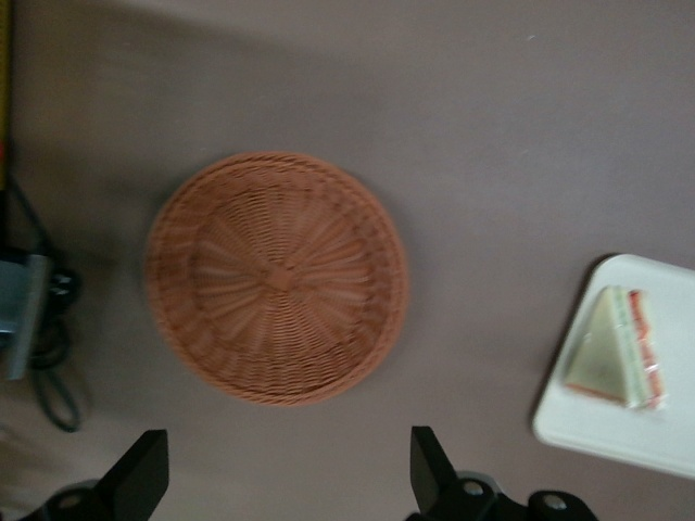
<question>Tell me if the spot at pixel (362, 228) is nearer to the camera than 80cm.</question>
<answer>Yes</answer>
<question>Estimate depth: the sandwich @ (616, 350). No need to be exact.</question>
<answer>52cm</answer>
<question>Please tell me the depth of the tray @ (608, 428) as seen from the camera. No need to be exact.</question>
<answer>56cm</answer>
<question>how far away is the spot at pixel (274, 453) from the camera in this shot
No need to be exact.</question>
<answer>58cm</answer>
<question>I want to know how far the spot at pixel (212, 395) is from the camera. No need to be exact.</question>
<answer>56cm</answer>
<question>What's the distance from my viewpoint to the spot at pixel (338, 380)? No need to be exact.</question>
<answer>50cm</answer>
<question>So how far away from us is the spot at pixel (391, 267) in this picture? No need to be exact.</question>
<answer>46cm</answer>
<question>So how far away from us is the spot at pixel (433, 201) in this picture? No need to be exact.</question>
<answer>50cm</answer>
